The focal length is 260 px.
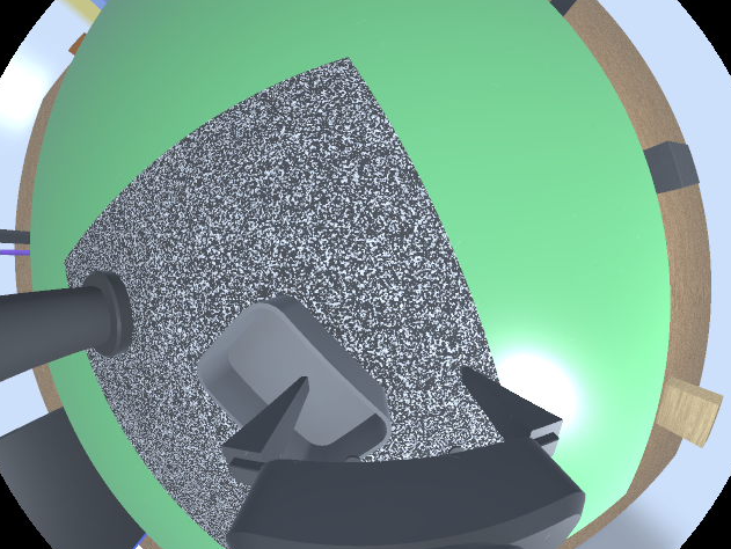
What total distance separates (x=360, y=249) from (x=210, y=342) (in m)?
0.141

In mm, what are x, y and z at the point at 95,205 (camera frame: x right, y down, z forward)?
(-311, -80, 173)

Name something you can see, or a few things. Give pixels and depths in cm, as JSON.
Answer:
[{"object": "tray", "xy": [287, 359], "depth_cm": 17.5}]

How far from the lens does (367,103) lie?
0.173m

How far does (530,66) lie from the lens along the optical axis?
0.566 feet

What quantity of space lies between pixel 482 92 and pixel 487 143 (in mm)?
56

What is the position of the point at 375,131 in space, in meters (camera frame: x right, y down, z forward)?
(0.008, -0.107, 0.174)

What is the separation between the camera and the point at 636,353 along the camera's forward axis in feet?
0.594

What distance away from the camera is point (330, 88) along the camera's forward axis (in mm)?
173

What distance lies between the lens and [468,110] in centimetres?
17.4

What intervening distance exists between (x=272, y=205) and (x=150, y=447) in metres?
0.317

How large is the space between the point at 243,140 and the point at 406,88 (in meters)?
0.139

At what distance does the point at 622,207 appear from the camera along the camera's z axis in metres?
0.177

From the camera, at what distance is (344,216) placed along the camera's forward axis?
0.576ft

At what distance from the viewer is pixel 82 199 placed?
6.80 inches
